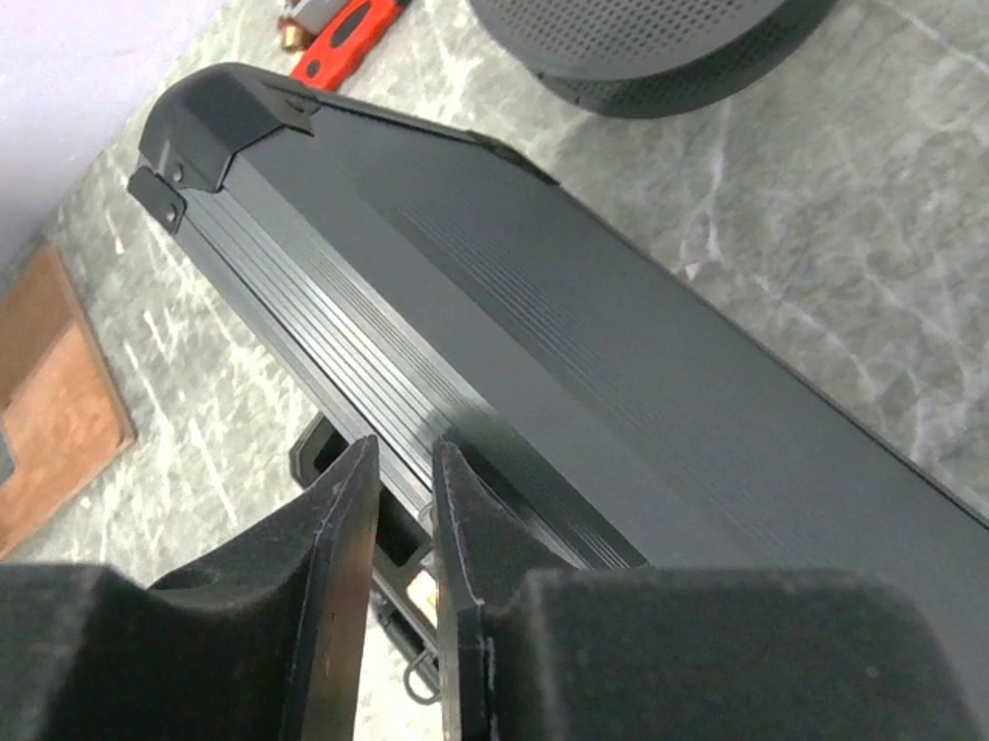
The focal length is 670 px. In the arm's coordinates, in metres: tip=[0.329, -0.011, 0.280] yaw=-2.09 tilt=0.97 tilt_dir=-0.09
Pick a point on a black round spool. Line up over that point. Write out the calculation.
Black round spool: pixel (645, 37)
Going straight down, the gripper lands at: (667, 391)
Offset right in the image ≈ 0.003 m
Offset up in the image ≈ 0.171 m
Image right, in the arm's axes = (cos(yaw), sin(yaw)) = (cos(-2.09), sin(-2.09)) = (-0.496, -0.868)
Image up, in the arm's axes = (-sin(yaw), cos(yaw)) = (0.868, -0.496)
Move = offset right × image right + offset up × image up = 0.003 × (-0.496, -0.868) + 0.171 × (0.868, -0.496) = (0.147, -0.087) m
New position = tip + move = (0.329, -0.011) + (0.147, -0.087) = (0.476, -0.098) m
Length of the move = √(0.147² + (-0.087)²) = 0.171 m
Already lined up (within 0.02 m)? 0.171 ≥ 0.02, so no
